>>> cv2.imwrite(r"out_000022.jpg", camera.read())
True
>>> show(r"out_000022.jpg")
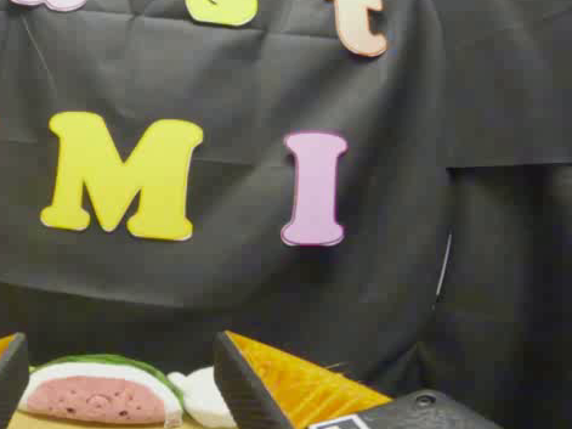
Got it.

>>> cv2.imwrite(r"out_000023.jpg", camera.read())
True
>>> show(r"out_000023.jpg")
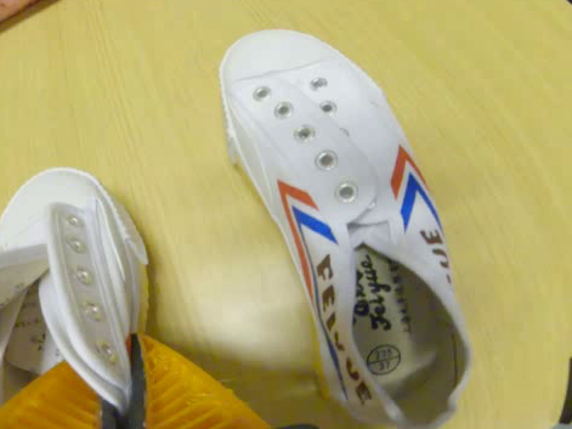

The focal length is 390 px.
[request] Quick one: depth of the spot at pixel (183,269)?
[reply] It's 7.9 in away.
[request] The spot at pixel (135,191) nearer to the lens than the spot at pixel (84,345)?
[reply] no
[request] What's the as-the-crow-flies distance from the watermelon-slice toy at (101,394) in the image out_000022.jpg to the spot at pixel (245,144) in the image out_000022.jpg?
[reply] Roughly 26.6 in.
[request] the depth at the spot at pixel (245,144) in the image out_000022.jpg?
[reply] It's 35.4 in away.
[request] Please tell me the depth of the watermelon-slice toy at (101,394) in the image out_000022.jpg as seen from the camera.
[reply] I'd say 21.1 in.
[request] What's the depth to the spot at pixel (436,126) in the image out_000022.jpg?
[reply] Close to 40.8 in.
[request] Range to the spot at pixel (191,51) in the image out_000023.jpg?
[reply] The spot at pixel (191,51) in the image out_000023.jpg sits about 10.2 in away.
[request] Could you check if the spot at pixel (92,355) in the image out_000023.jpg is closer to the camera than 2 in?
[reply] no
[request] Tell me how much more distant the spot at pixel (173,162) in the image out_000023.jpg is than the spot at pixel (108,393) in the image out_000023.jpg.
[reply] 5.0 in behind.
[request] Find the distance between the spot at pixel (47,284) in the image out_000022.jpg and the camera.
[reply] The camera is 30.2 in from the spot at pixel (47,284) in the image out_000022.jpg.
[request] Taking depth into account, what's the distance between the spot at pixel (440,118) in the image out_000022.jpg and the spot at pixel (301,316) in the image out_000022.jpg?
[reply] About 28.0 in apart.
